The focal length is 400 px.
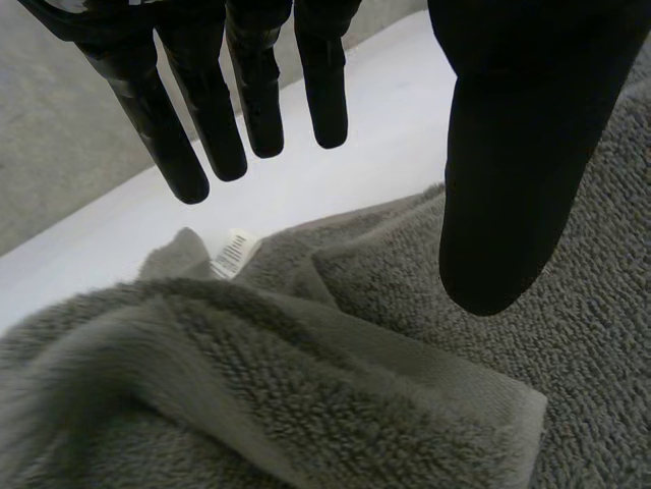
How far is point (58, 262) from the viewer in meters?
0.459

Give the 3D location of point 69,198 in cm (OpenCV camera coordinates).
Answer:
(-38.8, -7.5, 59.9)

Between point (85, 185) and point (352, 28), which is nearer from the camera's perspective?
point (85, 185)

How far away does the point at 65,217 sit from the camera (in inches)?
23.67

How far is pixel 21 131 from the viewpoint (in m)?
0.546

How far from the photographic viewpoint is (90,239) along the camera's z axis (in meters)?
0.478

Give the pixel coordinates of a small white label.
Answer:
[235, 253]

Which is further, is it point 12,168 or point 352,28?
point 352,28

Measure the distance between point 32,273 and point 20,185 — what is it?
176 millimetres

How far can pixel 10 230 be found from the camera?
1.853ft

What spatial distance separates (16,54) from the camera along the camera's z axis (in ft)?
1.717

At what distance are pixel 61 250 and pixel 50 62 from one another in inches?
10.59

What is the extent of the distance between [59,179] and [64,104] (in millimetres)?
108

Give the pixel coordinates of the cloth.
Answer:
(357, 386)

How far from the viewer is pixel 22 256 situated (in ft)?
1.726

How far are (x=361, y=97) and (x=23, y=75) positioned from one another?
0.455 m

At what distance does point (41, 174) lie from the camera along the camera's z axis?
0.570 m

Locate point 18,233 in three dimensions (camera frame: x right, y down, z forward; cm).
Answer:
(-44.4, -2.0, 57.1)
